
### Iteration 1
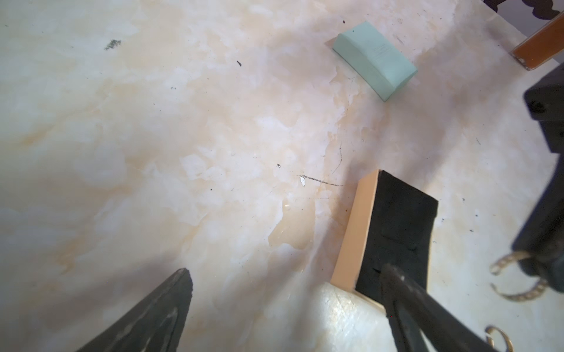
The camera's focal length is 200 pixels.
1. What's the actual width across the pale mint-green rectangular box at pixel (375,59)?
4.9 centimeters.
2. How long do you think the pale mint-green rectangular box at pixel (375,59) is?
7.9 centimeters.

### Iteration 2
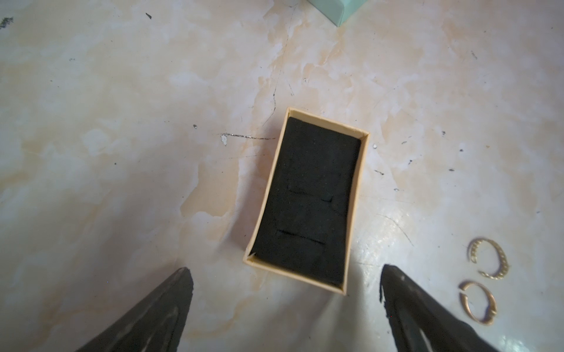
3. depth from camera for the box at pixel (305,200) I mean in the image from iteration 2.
9.8 centimeters.
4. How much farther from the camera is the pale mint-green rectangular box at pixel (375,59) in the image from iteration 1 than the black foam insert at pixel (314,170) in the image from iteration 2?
9.8 centimeters.

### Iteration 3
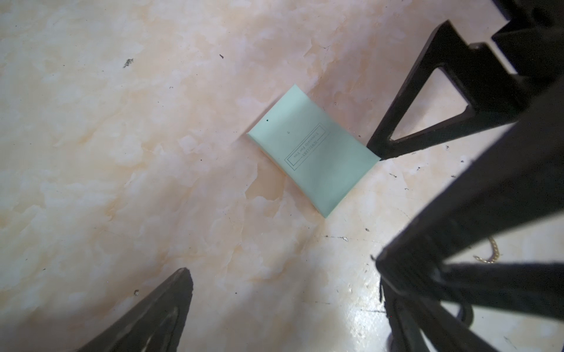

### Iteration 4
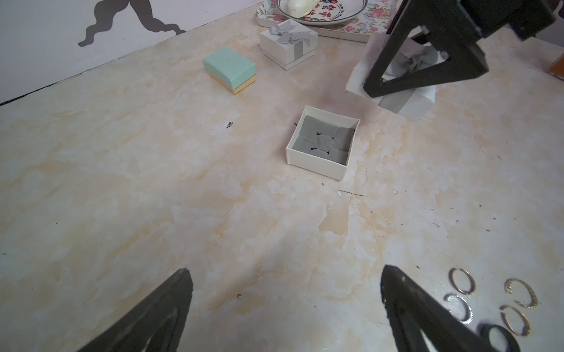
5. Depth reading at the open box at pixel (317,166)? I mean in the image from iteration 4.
23.9 centimeters.
